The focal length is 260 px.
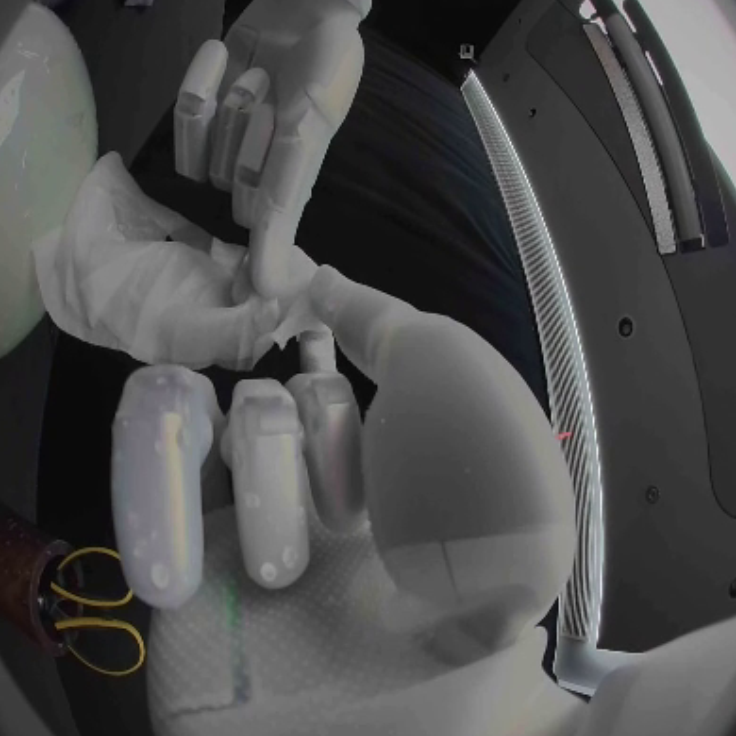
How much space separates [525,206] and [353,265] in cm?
142.6

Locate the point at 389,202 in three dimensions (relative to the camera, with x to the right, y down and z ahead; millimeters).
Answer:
(86, -519, 913)

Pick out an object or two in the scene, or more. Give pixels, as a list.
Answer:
- scissors (85,604)

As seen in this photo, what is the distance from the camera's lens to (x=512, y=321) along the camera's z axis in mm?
1212

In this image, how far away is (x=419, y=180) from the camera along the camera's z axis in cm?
106.1

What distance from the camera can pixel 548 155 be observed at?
3.984ft

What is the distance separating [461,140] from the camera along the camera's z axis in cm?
145.4

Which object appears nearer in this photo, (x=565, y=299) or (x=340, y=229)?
(x=340, y=229)

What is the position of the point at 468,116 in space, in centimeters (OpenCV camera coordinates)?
(91.4, -180.5, 173.4)

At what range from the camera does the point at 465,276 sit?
1061mm

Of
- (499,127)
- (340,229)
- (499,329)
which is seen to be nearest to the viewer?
(340,229)

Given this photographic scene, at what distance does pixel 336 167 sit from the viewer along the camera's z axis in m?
0.817

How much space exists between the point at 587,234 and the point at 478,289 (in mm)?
795

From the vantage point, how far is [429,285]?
0.920 m

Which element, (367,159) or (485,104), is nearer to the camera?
(367,159)

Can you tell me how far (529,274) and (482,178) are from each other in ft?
2.049

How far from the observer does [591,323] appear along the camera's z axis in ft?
3.445

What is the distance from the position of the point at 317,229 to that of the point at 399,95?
1172 mm
